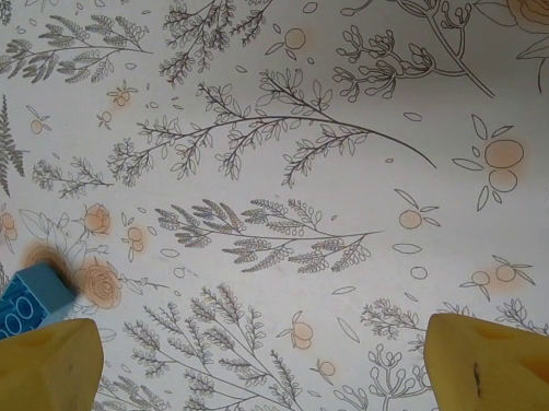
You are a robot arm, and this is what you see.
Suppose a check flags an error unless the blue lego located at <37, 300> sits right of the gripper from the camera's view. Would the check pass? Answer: No.
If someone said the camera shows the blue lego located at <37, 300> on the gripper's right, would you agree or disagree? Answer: Disagree.
